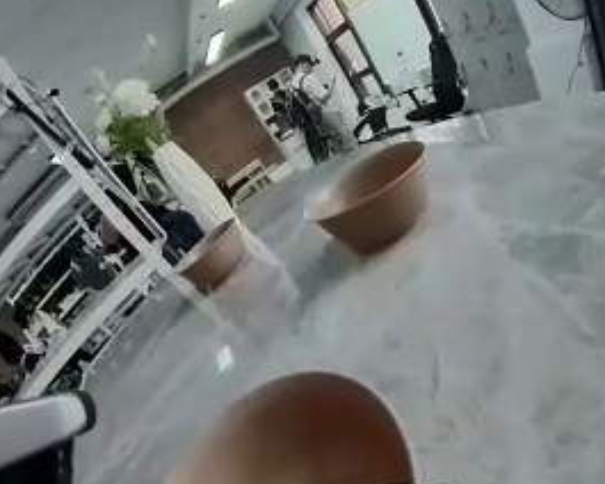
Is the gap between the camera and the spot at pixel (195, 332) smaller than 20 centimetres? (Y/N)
N.
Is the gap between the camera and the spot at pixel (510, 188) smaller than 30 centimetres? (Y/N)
Y.
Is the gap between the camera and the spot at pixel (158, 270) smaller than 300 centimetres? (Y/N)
Y.
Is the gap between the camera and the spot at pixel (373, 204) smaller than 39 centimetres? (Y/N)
Y.
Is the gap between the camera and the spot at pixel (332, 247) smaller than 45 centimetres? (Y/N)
Y.
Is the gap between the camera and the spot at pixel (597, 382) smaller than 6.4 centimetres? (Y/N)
N.
